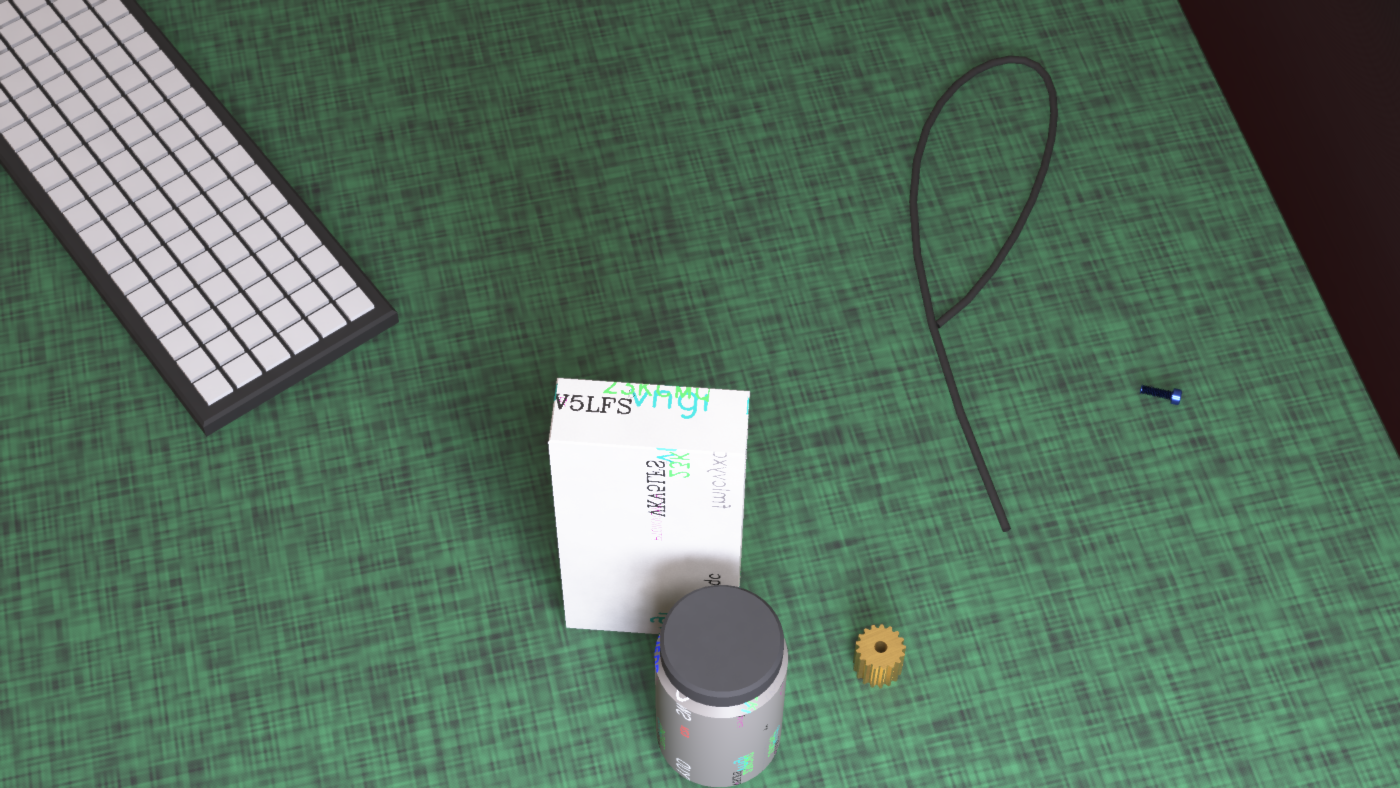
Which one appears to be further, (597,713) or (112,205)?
(112,205)

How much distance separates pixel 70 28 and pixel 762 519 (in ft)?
1.82

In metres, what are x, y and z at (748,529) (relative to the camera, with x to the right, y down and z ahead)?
(0.027, 0.075, 1.221)

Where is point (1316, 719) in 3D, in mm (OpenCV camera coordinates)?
(325, 172, 1162)

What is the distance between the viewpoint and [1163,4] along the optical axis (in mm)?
1432

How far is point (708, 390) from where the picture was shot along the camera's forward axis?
3.410ft

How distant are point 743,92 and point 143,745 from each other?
21.49 inches

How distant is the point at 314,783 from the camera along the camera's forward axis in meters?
1.14

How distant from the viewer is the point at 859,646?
1158 millimetres

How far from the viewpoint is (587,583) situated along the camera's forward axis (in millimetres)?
1141

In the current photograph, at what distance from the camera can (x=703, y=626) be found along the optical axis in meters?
1.06

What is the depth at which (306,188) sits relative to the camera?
4.415ft

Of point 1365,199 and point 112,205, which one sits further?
point 1365,199

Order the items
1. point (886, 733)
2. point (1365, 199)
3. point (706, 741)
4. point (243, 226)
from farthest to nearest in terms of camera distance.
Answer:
point (1365, 199), point (243, 226), point (886, 733), point (706, 741)

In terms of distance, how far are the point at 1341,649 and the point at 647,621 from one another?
1.224 feet

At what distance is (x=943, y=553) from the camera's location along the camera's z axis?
121.4 centimetres

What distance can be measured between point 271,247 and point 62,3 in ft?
0.80
